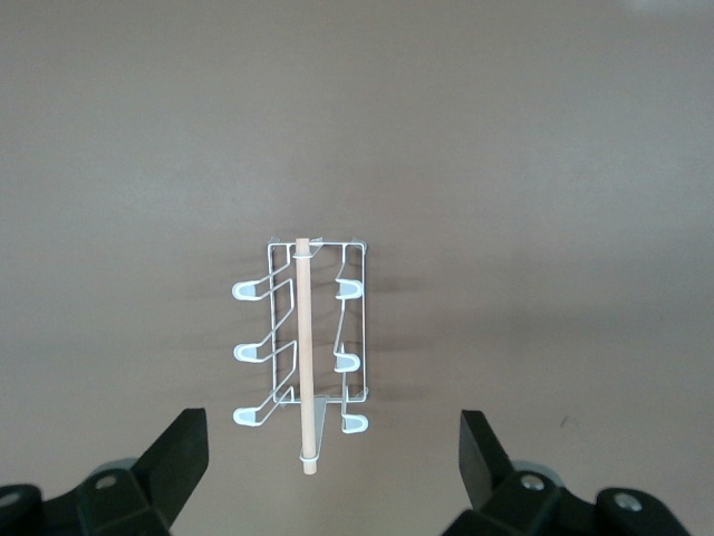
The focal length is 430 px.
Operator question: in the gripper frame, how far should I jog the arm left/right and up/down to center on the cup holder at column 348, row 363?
0.3 centimetres to the left, 5.9 centimetres down

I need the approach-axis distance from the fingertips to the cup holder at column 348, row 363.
29.0 centimetres

